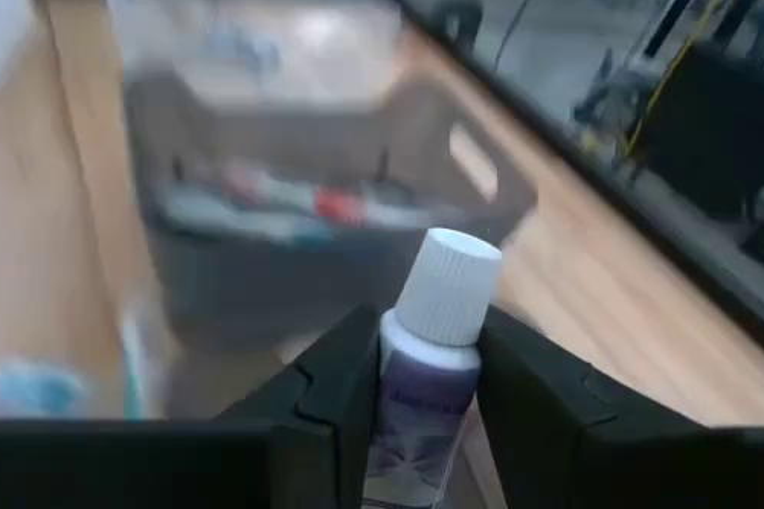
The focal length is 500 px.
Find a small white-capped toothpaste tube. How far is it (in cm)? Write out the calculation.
Pixel: (433, 320)
Endpoints: (382, 363), (476, 382)
Span in the image = √((476 − 382)² + (382 − 363)²) = 96 px
Actual span ≈ 1.7 cm
Depth = focal length × actual span ÷ span in the image = 500 × 1.7 ÷ 96 = 8.9 cm
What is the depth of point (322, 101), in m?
0.43
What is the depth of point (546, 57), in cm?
286.2
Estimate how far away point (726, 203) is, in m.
2.04
